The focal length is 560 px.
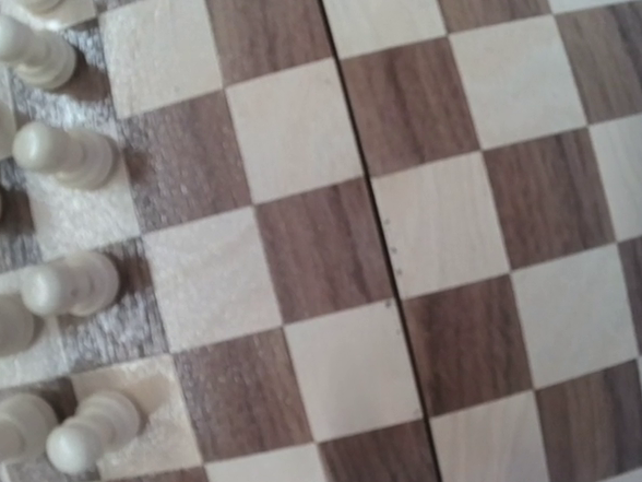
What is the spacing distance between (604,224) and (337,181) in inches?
2.72

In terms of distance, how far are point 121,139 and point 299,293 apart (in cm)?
6.1

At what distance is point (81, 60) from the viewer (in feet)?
0.454

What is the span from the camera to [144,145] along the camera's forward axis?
13.8cm

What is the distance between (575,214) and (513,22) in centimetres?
5.2

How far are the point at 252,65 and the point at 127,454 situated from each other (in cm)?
10.7

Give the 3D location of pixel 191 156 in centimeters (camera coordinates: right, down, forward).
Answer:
(-3.2, -2.1, 13.7)

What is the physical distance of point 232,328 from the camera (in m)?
0.137

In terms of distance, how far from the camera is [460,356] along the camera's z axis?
5.30 inches

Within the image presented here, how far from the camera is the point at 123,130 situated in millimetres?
138

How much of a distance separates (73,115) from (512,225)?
0.117 metres

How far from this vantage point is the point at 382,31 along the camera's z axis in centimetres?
13.5

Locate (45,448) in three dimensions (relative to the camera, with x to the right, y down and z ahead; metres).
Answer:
(-0.073, 0.056, 0.134)

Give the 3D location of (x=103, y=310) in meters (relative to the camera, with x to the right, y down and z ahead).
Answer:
(-0.056, 0.018, 0.138)

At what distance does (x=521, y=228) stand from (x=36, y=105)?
0.432 ft

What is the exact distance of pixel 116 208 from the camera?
0.138m

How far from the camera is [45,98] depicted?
139mm

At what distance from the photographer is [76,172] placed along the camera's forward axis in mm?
127
